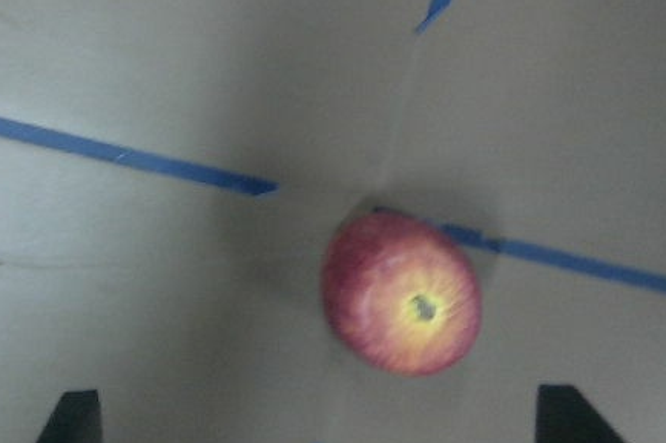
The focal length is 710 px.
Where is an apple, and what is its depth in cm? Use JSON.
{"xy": [399, 282], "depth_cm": 31.8}
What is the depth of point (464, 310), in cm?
32.0
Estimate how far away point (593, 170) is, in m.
0.372
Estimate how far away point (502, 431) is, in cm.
39.4
